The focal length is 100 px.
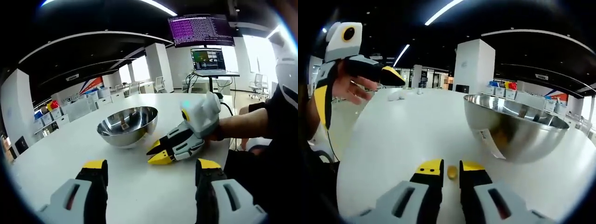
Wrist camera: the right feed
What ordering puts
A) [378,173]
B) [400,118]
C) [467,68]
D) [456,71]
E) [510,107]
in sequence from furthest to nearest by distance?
[456,71]
[467,68]
[400,118]
[510,107]
[378,173]

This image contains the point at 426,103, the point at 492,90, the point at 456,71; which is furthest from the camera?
the point at 456,71

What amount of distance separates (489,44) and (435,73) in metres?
3.692

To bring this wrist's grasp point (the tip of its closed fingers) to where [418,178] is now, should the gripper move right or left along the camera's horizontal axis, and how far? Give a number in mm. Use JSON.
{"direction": "left", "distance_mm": 38}

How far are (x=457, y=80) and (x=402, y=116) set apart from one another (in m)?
3.285

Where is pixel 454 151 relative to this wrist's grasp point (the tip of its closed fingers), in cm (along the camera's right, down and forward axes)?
(-0.5, 1.1, 3.3)

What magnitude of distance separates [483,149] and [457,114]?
0.703 ft

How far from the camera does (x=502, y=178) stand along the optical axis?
10.1 cm

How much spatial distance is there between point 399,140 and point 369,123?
13.0cm

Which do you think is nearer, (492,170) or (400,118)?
(492,170)

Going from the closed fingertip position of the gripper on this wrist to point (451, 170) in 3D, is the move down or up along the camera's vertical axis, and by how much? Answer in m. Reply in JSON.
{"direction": "down", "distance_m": 0.023}

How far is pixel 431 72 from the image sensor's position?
5686 millimetres

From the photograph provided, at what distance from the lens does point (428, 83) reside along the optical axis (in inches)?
229.96

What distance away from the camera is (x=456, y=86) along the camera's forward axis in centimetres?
309.3

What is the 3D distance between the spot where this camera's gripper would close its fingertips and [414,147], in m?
0.079

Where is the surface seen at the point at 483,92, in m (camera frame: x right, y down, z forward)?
(0.962, -0.608, 2.820)

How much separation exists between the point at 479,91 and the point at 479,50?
4.339ft

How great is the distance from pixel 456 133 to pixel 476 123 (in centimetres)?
12.5

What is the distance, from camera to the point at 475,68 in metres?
2.704

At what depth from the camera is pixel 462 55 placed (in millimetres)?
3081

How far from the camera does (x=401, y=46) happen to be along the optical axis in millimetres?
3472

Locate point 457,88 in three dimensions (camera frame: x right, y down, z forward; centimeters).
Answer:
(21.3, -76.9, 304.3)

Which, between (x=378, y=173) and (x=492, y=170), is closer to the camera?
(x=378, y=173)

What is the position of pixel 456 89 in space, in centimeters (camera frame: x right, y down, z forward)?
(17.2, -75.7, 312.2)

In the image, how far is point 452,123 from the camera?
0.279 meters

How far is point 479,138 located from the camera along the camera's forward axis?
0.383ft

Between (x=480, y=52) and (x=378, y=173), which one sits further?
(x=480, y=52)
